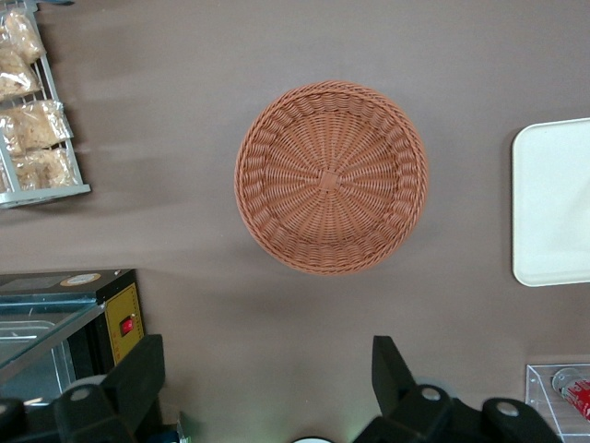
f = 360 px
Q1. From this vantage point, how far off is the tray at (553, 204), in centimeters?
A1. 57.6 centimetres or so.

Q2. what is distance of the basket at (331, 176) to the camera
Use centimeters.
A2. About 58.0 centimetres from the camera.

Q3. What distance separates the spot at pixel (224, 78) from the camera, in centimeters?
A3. Its depth is about 57.9 centimetres.

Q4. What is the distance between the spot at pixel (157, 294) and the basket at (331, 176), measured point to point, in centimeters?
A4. I get 38.7 centimetres.

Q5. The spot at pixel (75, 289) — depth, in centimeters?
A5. Its depth is about 56.0 centimetres.

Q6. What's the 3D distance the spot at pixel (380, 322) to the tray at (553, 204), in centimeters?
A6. ~34.4 centimetres

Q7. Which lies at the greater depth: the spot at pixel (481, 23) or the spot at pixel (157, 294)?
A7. The spot at pixel (157, 294) is further.

